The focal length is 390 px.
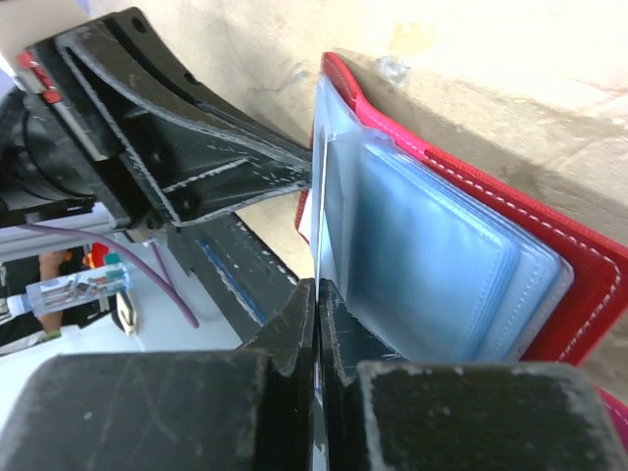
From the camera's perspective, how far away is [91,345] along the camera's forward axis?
2.637 meters

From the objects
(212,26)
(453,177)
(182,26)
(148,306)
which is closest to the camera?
(453,177)

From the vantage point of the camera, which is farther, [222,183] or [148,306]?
[148,306]

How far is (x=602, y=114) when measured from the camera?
0.349 feet

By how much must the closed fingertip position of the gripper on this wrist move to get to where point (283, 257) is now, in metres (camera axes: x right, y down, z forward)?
(-0.025, -0.007, 0.116)

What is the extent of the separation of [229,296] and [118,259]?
1.686ft

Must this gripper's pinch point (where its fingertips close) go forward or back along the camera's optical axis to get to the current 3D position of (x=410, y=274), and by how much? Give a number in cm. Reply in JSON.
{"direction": "back", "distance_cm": 2.7}

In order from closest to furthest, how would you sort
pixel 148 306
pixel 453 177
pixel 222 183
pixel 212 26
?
1. pixel 453 177
2. pixel 222 183
3. pixel 212 26
4. pixel 148 306

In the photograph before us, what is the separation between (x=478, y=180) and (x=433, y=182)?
0.012m

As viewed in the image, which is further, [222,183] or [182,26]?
[182,26]

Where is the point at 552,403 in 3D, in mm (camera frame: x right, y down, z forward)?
(19, 13, 31)

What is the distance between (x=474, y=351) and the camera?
0.105 meters

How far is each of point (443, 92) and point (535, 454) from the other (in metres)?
0.137

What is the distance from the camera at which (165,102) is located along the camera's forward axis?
0.175 metres

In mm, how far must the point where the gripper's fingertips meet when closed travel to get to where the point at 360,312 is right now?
23

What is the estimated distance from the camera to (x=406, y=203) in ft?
0.373

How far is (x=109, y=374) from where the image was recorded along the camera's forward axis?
3.3cm

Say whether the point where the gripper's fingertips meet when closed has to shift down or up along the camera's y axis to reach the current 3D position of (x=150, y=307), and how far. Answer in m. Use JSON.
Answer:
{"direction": "down", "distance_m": 0.090}

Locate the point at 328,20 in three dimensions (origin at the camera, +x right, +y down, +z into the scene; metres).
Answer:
(0.003, -0.103, 0.178)

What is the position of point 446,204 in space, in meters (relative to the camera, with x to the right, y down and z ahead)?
(0.032, -0.010, 0.100)

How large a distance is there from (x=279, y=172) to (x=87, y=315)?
1.846 meters

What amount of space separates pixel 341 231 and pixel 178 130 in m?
0.100

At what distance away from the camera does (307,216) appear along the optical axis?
0.229 m

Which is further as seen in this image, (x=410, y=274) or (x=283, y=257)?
(x=283, y=257)

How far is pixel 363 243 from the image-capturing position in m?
0.145

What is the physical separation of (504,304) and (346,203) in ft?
0.223

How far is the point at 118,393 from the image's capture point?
3.2cm
